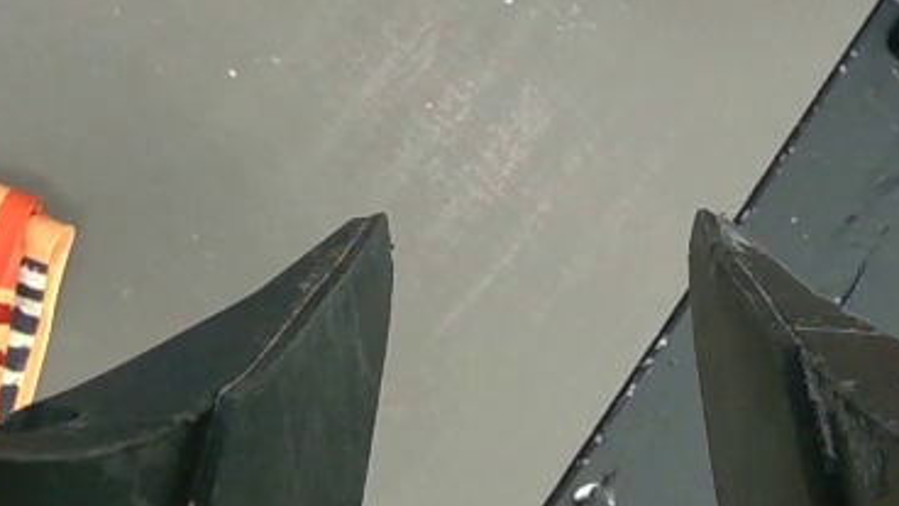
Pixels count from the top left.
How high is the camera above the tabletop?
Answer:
34.8 centimetres
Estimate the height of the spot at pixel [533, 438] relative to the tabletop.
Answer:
0.0 centimetres
